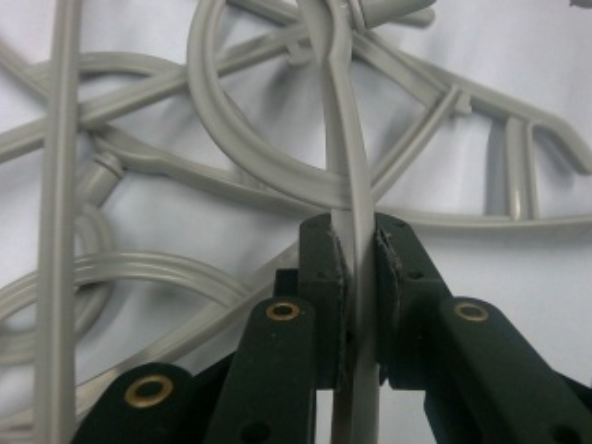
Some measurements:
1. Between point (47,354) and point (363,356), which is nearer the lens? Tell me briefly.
For point (363,356) versus point (47,354), closer to the camera is point (363,356).
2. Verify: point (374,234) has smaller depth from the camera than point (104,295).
yes
